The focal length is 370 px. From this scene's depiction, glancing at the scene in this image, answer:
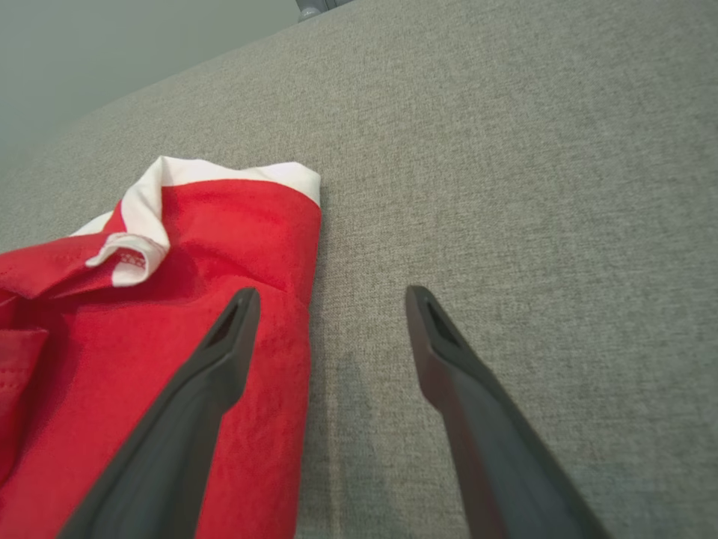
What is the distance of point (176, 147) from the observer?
0.243m

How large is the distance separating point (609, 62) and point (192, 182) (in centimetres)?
20.0

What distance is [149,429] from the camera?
2.43 inches

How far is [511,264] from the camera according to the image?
14.6 centimetres

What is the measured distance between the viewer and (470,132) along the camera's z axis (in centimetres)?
17.6

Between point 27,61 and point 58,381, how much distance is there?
670mm

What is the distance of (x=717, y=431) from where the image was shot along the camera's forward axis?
113mm

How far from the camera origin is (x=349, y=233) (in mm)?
170

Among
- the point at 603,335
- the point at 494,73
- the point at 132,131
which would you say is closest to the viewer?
the point at 603,335

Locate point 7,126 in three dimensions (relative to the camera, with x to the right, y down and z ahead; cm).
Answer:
(-68.7, -28.2, 63.2)

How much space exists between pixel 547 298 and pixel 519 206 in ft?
0.128

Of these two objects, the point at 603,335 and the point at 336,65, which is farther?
the point at 336,65

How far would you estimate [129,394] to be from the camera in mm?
157

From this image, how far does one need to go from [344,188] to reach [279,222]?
4.2cm

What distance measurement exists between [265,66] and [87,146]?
0.179 metres

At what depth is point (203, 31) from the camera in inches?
21.15

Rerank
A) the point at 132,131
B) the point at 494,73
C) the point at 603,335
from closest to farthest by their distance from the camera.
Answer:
the point at 603,335 < the point at 494,73 < the point at 132,131

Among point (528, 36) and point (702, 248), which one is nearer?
point (702, 248)

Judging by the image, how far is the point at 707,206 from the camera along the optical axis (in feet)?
0.447

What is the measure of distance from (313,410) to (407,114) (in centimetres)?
14.9

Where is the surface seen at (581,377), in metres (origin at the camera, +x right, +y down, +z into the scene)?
(0.072, 0.035, 0.127)

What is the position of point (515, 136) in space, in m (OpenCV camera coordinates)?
(0.068, -0.058, 0.169)

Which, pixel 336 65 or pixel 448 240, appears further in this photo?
pixel 336 65
